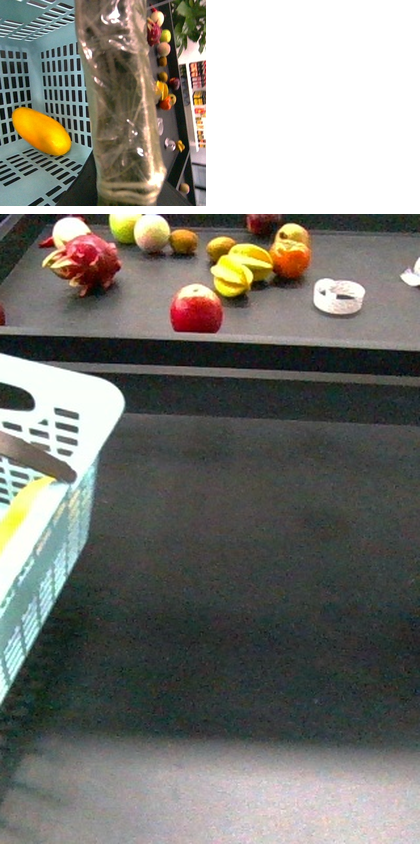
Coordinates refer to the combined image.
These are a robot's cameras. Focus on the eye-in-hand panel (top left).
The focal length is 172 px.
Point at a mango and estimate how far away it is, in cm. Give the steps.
Pixel: (41, 131)
Opposite edges: (12, 113), (70, 149)
Apparent size = √((70 - 12)² + (149 - 113)²) = 68 px
Actual size ≈ 12.6 cm
Distance from the camera = focal length × actual size / apparent size = 172 × 12.6 / 68 = 31.9 cm
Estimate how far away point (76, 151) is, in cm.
32.0
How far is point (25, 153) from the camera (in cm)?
32.1
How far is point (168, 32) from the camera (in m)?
1.020
